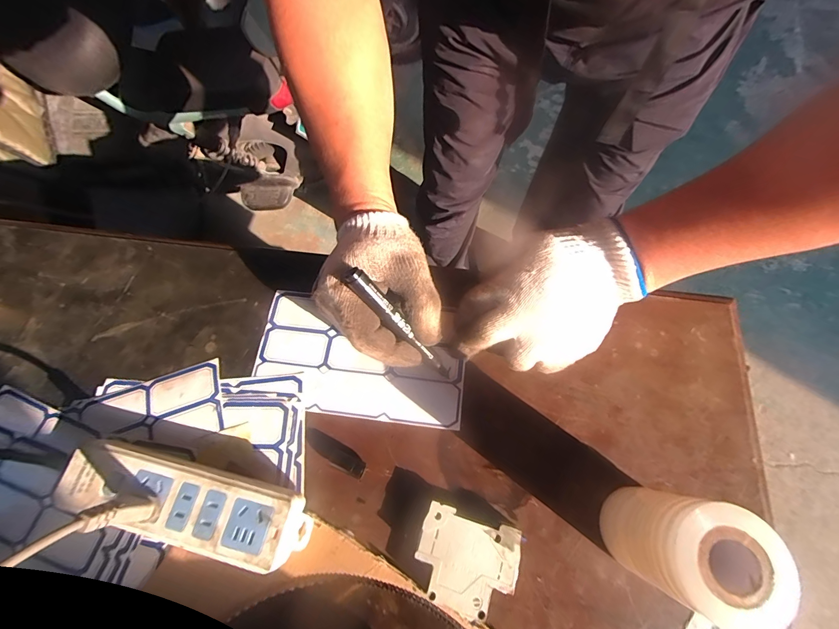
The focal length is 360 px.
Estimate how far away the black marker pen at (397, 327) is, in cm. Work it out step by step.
Edge pixels: (348, 269), (447, 377)
Real size across the line of sight ~ 11.9 cm
Apparent size = sqrt((447 - 348)**2 + (377 - 269)**2) = 147 px
Depth = focal length * real size / apparent size = 360 * 11.9 / 147 = 29.1 cm
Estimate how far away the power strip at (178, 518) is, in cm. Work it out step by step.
Edge pixels: (65, 466), (306, 542)
Real size across the line of sight ~ 21.0 cm
Apparent size = sqrt((306 - 65)**2 + (542 - 466)**2) = 253 px
Depth = focal length * real size / apparent size = 360 * 21.0 / 253 = 29.9 cm
